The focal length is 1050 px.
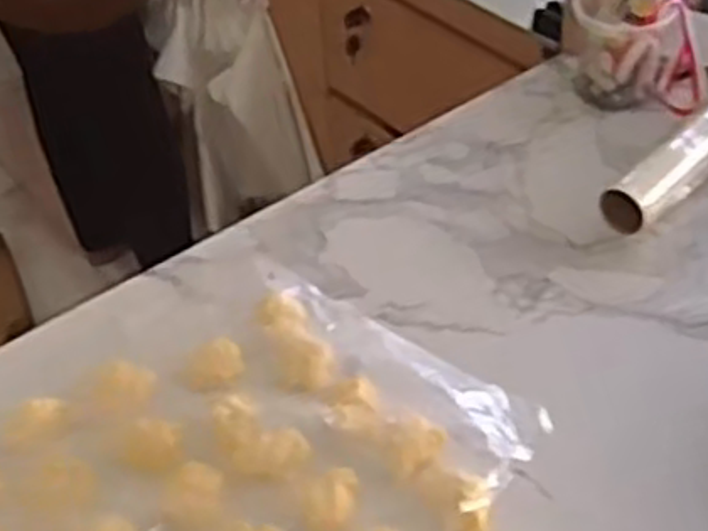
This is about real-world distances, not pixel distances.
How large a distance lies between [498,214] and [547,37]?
26.9cm

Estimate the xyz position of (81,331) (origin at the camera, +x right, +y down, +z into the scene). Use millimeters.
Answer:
(-196, 47, 765)

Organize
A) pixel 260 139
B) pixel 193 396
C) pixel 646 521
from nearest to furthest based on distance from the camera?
pixel 646 521
pixel 193 396
pixel 260 139

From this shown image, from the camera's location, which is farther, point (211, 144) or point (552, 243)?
point (211, 144)

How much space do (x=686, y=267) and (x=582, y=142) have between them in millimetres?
171

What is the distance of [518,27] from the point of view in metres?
1.05

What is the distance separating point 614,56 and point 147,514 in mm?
540

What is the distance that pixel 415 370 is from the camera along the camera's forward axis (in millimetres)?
701

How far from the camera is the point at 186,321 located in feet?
2.47

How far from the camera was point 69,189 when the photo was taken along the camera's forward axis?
1844mm

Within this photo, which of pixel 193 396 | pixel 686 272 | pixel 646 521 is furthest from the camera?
pixel 686 272

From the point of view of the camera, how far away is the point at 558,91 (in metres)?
0.96

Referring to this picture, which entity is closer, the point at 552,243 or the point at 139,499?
the point at 139,499

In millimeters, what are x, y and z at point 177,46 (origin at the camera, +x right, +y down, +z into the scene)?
(-266, -332, 1579)

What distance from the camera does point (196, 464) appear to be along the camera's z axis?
658 millimetres

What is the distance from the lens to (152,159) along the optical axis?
67.81 inches

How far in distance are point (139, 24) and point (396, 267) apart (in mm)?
951

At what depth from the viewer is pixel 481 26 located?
1.09 metres

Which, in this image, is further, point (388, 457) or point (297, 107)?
point (297, 107)

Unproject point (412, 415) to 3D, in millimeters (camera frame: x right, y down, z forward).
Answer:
(37, 95, 673)

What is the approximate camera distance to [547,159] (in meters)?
0.89

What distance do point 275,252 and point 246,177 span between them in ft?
2.52

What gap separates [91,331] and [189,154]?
36.82 inches
